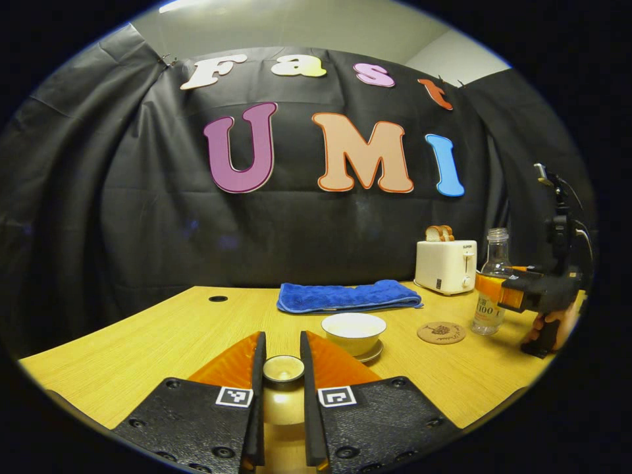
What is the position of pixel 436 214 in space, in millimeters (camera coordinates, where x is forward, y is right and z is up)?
(670, 437, 91)

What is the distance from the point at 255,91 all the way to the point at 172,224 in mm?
618

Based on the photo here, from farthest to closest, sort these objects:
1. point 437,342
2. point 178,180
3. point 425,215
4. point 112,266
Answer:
point 425,215 > point 178,180 > point 112,266 > point 437,342

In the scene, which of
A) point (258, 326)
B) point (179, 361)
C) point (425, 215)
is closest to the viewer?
point (179, 361)

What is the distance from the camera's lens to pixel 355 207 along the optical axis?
0.635 metres

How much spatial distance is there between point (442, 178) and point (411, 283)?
1.477 ft

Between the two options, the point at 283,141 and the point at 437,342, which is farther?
the point at 283,141

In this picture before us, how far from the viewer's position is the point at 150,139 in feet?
1.624

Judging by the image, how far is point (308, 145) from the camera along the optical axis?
1.964 feet

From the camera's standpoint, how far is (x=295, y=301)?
0.436m

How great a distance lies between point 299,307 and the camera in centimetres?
42.2

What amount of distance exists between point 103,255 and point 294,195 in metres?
0.648

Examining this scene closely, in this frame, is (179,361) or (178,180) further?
(178,180)

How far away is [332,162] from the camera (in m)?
0.600

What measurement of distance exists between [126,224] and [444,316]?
89.0 cm

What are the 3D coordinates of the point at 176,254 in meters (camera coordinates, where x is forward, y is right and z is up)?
(0.574, -0.452, -0.063)

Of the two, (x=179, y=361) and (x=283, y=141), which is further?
(x=283, y=141)

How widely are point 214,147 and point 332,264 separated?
0.579m

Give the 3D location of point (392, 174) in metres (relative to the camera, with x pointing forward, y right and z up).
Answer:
(0.635, 0.255, 0.229)

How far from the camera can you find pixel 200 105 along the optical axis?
1.811 ft

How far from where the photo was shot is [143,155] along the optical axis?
1.591ft

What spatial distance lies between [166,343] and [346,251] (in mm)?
554

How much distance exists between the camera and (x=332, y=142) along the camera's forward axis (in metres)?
0.594
